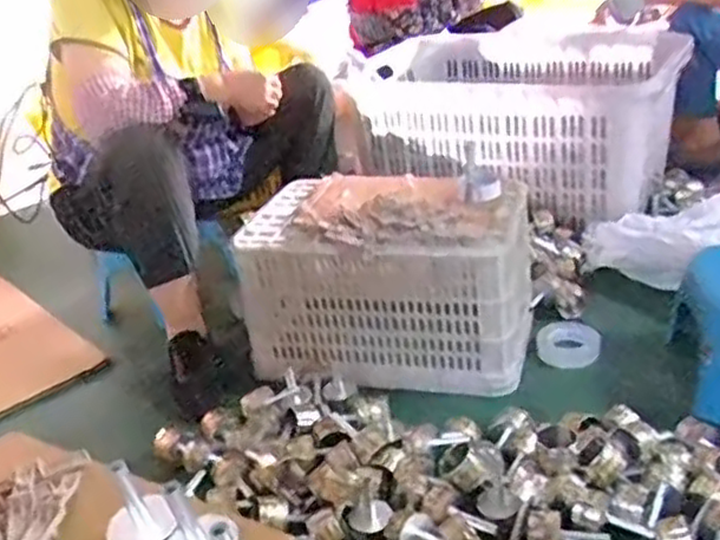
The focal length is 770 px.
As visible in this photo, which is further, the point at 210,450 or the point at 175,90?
the point at 175,90

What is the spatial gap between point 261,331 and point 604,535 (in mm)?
774

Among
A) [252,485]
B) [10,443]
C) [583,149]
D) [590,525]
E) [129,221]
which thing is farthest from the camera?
[583,149]

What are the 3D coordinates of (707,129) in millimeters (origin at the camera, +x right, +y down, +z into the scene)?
(1175, -475, 2573)

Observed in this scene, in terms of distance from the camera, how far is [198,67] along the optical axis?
168.9cm

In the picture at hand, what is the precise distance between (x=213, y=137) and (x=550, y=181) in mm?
872

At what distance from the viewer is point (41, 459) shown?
2.623ft

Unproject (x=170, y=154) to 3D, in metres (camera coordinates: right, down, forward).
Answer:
(-0.344, -0.211, 1.431)

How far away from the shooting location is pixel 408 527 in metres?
1.082

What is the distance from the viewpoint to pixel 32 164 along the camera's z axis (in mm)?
1861

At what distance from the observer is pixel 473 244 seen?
4.422ft

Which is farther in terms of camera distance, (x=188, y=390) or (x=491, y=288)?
(x=188, y=390)

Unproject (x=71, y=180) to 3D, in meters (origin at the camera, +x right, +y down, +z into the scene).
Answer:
(-0.588, -0.183, 1.610)

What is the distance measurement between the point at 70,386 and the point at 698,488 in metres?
1.329

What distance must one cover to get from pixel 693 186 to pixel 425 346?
119.6 centimetres

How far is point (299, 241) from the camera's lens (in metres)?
1.452

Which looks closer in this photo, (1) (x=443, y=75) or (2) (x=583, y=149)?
(2) (x=583, y=149)

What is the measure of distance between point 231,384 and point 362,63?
3.565ft

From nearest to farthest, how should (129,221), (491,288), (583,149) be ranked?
(491,288)
(129,221)
(583,149)

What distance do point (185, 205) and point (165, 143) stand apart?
12.3cm

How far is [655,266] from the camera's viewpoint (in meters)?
1.720

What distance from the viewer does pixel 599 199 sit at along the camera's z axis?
199.3 cm

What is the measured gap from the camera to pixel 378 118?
217.1cm
